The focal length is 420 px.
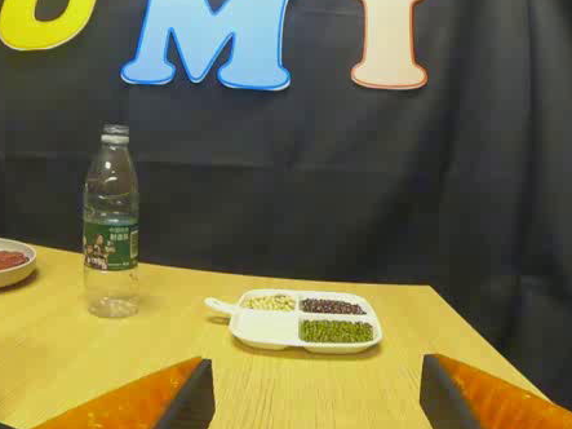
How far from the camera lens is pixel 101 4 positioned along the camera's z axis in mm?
774

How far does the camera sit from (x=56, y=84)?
0.783 m

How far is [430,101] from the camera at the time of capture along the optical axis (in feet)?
2.705

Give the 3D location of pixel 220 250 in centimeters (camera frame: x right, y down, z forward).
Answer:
(-13.5, 8.3, 85.4)

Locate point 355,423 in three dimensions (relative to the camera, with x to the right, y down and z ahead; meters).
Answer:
(0.043, 0.162, 0.250)

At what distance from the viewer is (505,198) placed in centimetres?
76.8

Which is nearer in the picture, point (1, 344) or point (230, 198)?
point (1, 344)

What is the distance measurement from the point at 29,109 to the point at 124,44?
0.266 meters

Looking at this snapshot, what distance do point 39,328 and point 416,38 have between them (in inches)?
35.54

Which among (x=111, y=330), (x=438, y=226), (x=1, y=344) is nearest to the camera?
(x=1, y=344)

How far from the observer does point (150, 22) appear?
31.14 inches

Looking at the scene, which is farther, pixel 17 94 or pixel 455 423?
pixel 17 94

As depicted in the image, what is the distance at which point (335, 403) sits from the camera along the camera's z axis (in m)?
0.277

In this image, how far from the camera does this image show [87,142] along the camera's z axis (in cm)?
80.5

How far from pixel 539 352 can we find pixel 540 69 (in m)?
0.652

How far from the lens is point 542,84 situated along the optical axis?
27.46 inches

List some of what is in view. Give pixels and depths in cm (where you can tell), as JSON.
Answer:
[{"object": "clear bottle", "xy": [111, 225]}, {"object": "divided dish", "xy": [305, 321], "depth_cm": 40.3}]

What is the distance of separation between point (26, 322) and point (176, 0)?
2.568 ft
